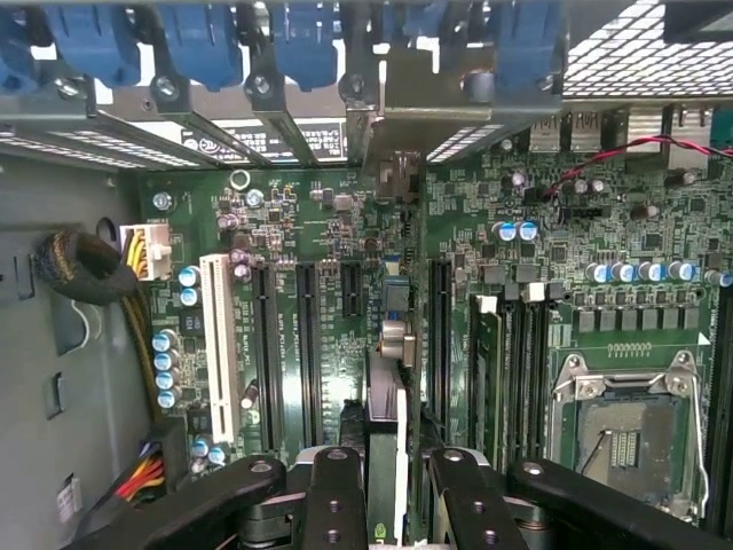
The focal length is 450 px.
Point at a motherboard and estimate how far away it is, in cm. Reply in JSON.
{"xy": [543, 312], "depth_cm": 21.2}
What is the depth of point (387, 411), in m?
0.131
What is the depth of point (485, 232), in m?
0.211
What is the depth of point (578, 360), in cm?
22.2
